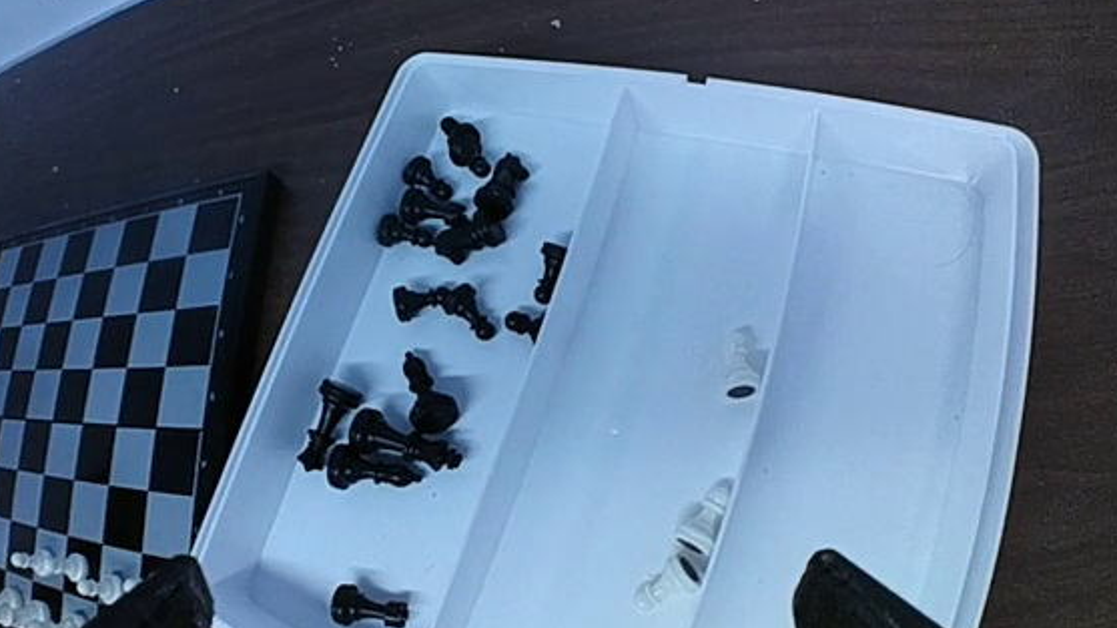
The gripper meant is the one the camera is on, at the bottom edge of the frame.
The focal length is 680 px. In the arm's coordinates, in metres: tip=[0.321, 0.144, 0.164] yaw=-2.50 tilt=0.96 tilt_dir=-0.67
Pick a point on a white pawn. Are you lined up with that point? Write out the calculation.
White pawn: at (678, 578)
Where the gripper would land, going straight down: (650, 586)
Error right in the image ~ 0.010 m
Error up in the image ~ 0.002 m
Image right, in the arm's axes = (cos(yaw), sin(yaw)) = (cos(-2.50), sin(-2.50)) = (-0.801, -0.598)
Image up, in the arm's axes = (-sin(yaw), cos(yaw)) = (0.598, -0.801)
Move = error right * image right + error up * image up = 0.010 * (-0.801, -0.598) + 0.002 * (0.598, -0.801) = (-0.007, -0.008) m
Target = tip + move = (0.321, 0.144) + (-0.007, -0.008) = (0.314, 0.136) m
Distance to move = sqrt((-0.007)**2 + (-0.008)**2) = 0.011 m
Lined up (within 0.02 m)? 0.011 < 0.02, so yes
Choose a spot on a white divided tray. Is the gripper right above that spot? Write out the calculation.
White divided tray: at (843, 227)
Where the gripper would land, going straight down: (650, 586)
Error right in the image ~ 0.090 m
Error up in the image ~ 0.126 m
Image right, in the arm's axes = (cos(yaw), sin(yaw)) = (cos(-2.50), sin(-2.50)) = (-0.801, -0.598)
Image up, in the arm's axes = (-sin(yaw), cos(yaw)) = (0.598, -0.801)
Move = error right * image right + error up * image up = 0.090 * (-0.801, -0.598) + 0.126 * (0.598, -0.801) = (0.003, -0.155) m
Target = tip + move = (0.321, 0.144) + (0.003, -0.155) = (0.324, -0.011) m
Distance to move = sqrt(0.003**2 + (-0.155)**2) = 0.155 m
Lined up (within 0.02 m)? 0.155 >= 0.02, so no
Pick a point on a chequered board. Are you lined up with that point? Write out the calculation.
Chequered board: at (95, 426)
Where the gripper would land, going straight down: (650, 586)
Error right in the image ~ -0.284 m
Error up in the image ~ 0.070 m
Image right, in the arm's axes = (cos(yaw), sin(yaw)) = (cos(-2.50), sin(-2.50)) = (-0.801, -0.598)
Image up, in the arm's axes = (-sin(yaw), cos(yaw)) = (0.598, -0.801)
Move = error right * image right + error up * image up = -0.284 * (-0.801, -0.598) + 0.070 * (0.598, -0.801) = (0.269, 0.114) m
Target = tip + move = (0.321, 0.144) + (0.269, 0.114) = (0.590, 0.258) m
Distance to move = sqrt(0.269**2 + 0.114**2) = 0.292 m
Lined up (within 0.02 m)? 0.292 >= 0.02, so no
